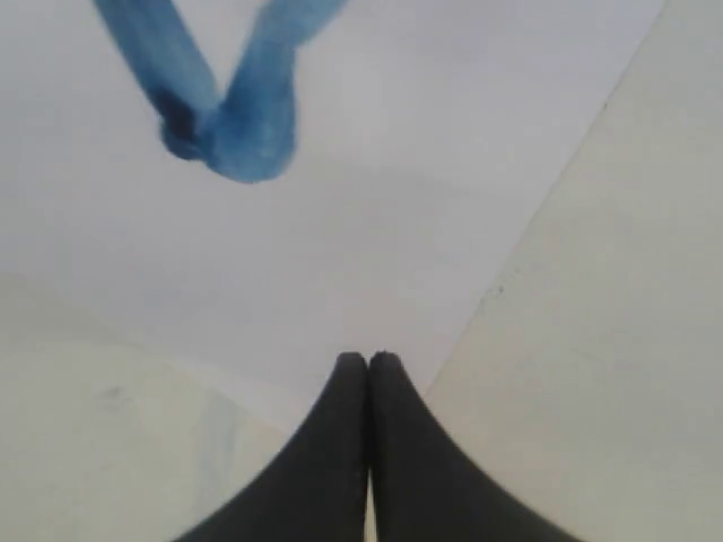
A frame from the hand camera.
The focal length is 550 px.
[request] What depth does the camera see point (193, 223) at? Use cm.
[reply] I'd say 16.3 cm.
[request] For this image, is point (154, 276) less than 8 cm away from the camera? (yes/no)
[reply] no
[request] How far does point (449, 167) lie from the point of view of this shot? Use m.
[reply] Approximately 0.172 m.
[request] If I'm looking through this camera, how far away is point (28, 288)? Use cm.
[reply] The camera is 15.6 cm from point (28, 288).
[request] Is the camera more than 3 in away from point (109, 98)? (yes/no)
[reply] yes
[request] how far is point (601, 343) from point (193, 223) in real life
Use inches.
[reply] They're about 5.1 in apart.
